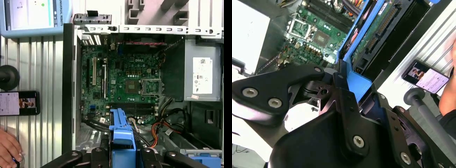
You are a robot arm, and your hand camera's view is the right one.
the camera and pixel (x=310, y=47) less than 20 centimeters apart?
no
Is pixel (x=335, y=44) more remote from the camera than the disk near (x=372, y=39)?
yes
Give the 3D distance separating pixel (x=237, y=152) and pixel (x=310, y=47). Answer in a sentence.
As the crow flies, pixel (x=237, y=152) to pixel (x=310, y=47) is 218.0 centimeters.
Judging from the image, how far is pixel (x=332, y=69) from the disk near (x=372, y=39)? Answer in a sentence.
Between pixel (x=332, y=69) and the disk near (x=372, y=39), the distance is 4.5 centimeters.
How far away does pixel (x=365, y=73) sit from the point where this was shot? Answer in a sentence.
The z-distance from the camera to pixel (x=365, y=73) is 13.5 centimeters.
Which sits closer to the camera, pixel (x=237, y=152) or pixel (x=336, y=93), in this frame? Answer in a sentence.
In the comparison between pixel (x=237, y=152) and pixel (x=336, y=93), the closer to the camera is pixel (x=336, y=93).
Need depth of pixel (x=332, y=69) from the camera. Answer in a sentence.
Seen from the camera, pixel (x=332, y=69) lies at a depth of 13.0 centimeters.
